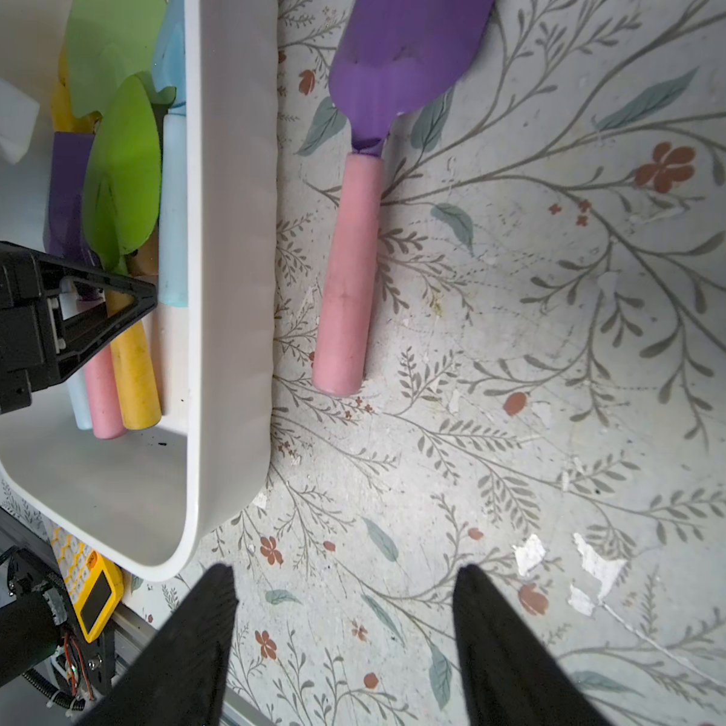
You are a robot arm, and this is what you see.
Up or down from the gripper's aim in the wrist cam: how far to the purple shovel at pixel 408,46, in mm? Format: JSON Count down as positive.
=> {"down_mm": -117}
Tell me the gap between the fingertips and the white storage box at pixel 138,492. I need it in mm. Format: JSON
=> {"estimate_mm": 223}
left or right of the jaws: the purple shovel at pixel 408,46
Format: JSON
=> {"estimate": "right"}
